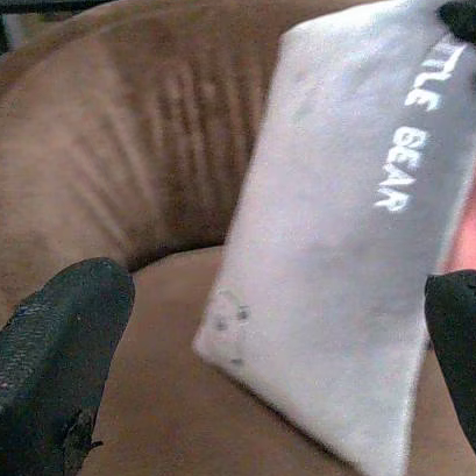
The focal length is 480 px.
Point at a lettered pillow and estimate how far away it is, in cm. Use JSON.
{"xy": [371, 249], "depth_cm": 41.0}
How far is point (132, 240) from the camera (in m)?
0.72
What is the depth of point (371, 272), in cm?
41.4
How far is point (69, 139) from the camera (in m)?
0.62
